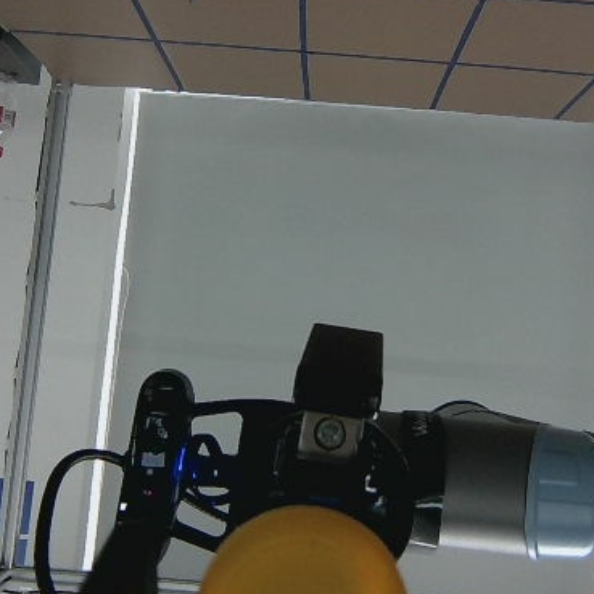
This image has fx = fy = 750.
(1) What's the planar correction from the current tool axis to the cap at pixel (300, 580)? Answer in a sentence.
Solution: You'd move 0.021 m to the left and 0.065 m down.
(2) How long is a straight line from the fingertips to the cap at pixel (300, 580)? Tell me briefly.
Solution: Something like 0.121 m.
